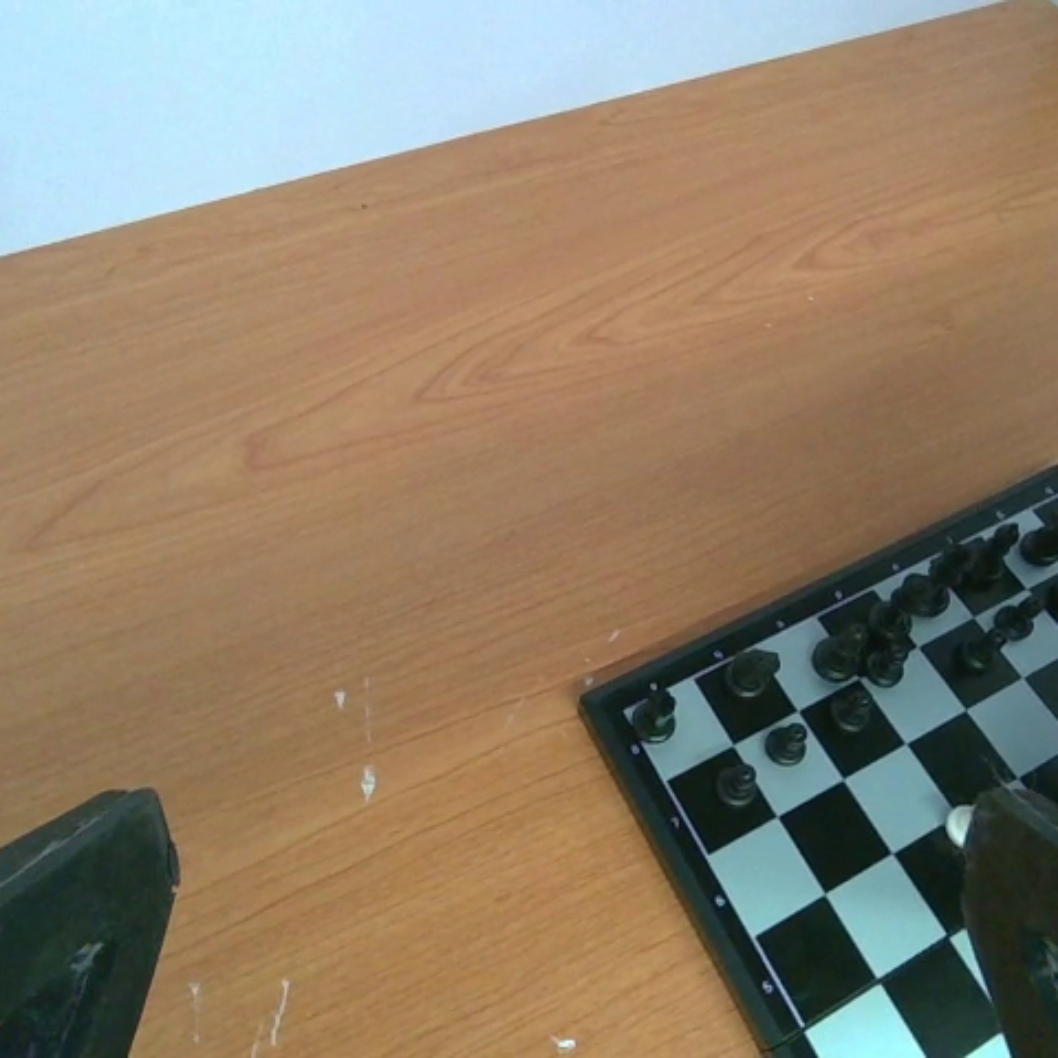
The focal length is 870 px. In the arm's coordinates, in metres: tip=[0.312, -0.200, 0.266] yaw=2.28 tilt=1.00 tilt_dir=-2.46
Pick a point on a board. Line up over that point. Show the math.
Board: pixel (821, 887)
Where the gripper would land: (538, 1001)
Error right in the picture ≈ 0.104 m
Error up in the picture ≈ 0.038 m
Picture right, in the arm's axes = (cos(yaw), sin(yaw)) = (cos(2.28), sin(2.28)) = (-0.651, 0.759)
Picture up, in the arm's axes = (-sin(yaw), cos(yaw)) = (-0.759, -0.651)
Move = error right * picture right + error up * picture up = 0.104 * (-0.651, 0.759) + 0.038 * (-0.759, -0.651) = (-0.097, 0.054) m
Target = tip + move = (0.312, -0.200) + (-0.097, 0.054) = (0.215, -0.146) m
Length of the move = sqrt((-0.097)^2 + 0.054^2) = 0.111 m
Lined up before the move (within 0.02 m)? 0.111 >= 0.02, so no
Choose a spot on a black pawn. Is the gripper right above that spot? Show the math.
Black pawn: pixel (785, 743)
Where the gripper would land: (538, 1001)
Error right in the picture ≈ 0.095 m
Error up in the picture ≈ 0.090 m
Picture right, in the arm's axes = (cos(yaw), sin(yaw)) = (cos(2.28), sin(2.28)) = (-0.651, 0.759)
Picture up, in the arm's axes = (-sin(yaw), cos(yaw)) = (-0.759, -0.651)
Move = error right * picture right + error up * picture up = 0.095 * (-0.651, 0.759) + 0.090 * (-0.759, -0.651) = (-0.130, 0.014) m
Target = tip + move = (0.312, -0.200) + (-0.130, 0.014) = (0.182, -0.186) m
Length of the move = sqrt((-0.130)^2 + 0.014^2) = 0.131 m
Lined up (within 0.02 m)? 0.131 >= 0.02, so no
